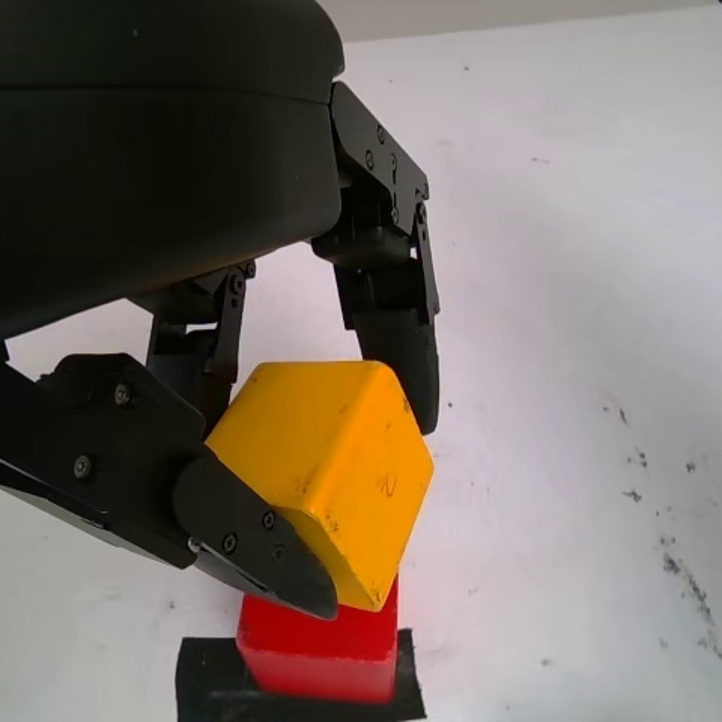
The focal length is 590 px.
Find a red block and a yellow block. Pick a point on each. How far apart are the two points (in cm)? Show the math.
Red block: at (298, 655), depth: about 17.8 cm
Yellow block: at (325, 480), depth: about 11.9 cm
Gap in the image plane: about 6.6 cm
Depth gap = 17.8 - 11.9 = 5.9 cm
Distance = sqrt(gap in the image plane^2 + depth gap^2) = sqrt(6.6^2 + 5.9^2) = 8.9 cm
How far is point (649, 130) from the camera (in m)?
0.404
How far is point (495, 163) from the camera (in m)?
0.397
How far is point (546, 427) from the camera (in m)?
0.276
